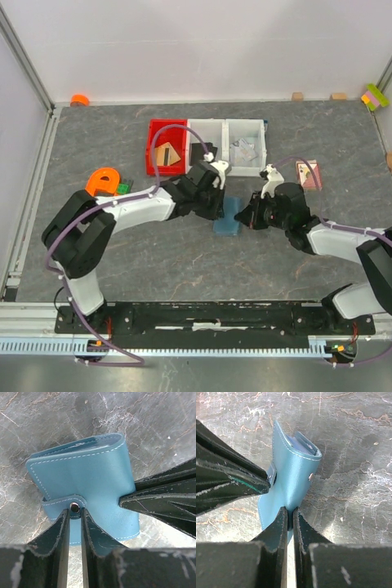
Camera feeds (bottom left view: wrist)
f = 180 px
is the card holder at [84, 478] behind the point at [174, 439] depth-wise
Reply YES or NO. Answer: NO.
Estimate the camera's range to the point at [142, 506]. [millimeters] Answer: 145 mm.
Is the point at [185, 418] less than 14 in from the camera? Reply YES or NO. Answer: YES.
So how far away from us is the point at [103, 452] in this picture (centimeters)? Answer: 11.7 cm.
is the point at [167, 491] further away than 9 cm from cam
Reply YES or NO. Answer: YES.
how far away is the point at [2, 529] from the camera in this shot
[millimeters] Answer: 160 mm.
